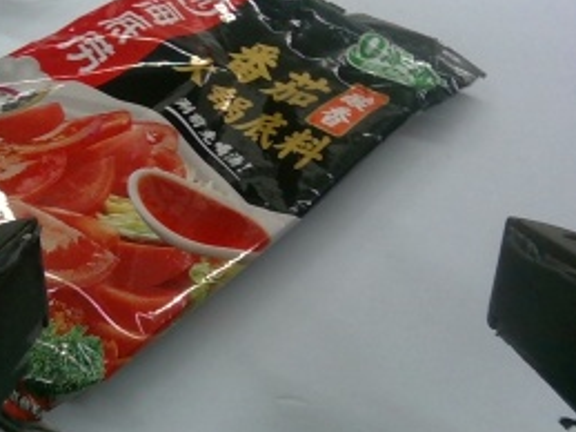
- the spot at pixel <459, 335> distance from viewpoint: 174 millimeters
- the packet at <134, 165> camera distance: 161 millimeters
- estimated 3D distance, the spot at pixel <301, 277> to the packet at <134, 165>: 73 millimeters
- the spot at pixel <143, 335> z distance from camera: 132 millimeters
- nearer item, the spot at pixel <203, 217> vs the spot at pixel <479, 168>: the spot at pixel <203, 217>
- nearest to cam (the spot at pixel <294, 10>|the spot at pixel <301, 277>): the spot at pixel <301, 277>
